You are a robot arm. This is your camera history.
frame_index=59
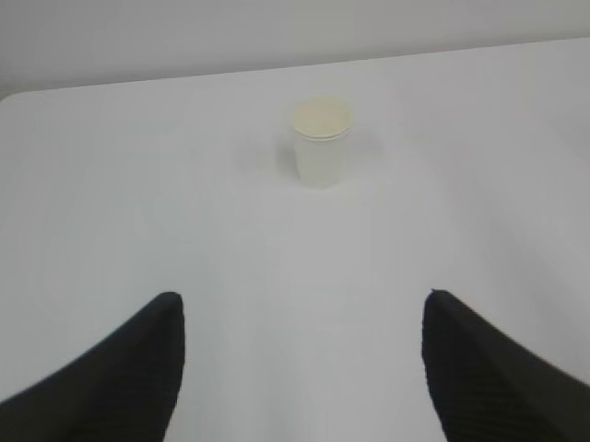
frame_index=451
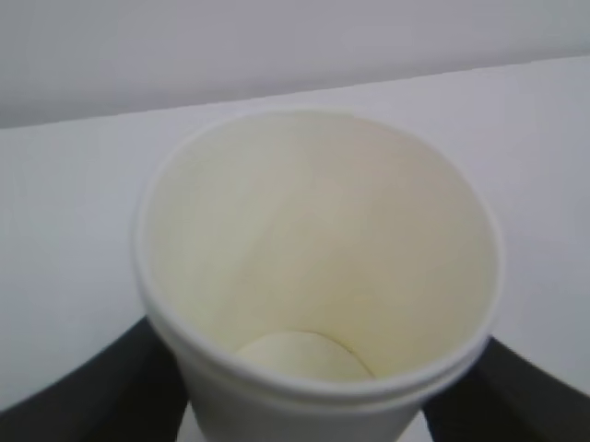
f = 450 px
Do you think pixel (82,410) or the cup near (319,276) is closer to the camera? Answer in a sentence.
In the depth comparison of pixel (82,410) and the cup near (319,276), the closer one is pixel (82,410).
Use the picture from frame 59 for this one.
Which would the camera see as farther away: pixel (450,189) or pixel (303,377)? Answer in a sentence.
Of the pair pixel (450,189) and pixel (303,377), the one farther out is pixel (450,189).
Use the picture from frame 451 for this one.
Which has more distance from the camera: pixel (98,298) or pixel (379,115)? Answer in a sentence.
Out of pixel (379,115) and pixel (98,298), the one further from the camera is pixel (379,115).
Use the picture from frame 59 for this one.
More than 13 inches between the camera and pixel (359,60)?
Yes
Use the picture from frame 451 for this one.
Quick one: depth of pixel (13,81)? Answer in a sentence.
The distance between the camera and pixel (13,81) comes out to 11.6 inches.
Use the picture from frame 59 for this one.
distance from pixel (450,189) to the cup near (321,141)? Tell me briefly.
Straight-line distance, pixel (450,189) to the cup near (321,141): 6.8 inches.
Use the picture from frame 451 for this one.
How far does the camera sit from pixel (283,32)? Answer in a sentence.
Relative to the camera, pixel (283,32) sits at a depth of 13.9 inches.
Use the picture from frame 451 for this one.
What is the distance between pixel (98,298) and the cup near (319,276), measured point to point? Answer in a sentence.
From pixel (98,298) to the cup near (319,276) it is 4.1 inches.
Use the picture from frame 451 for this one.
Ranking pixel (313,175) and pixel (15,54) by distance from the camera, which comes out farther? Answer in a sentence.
In terms of distance to the camera, between pixel (313,175) and pixel (15,54) the larger belongs to pixel (15,54).
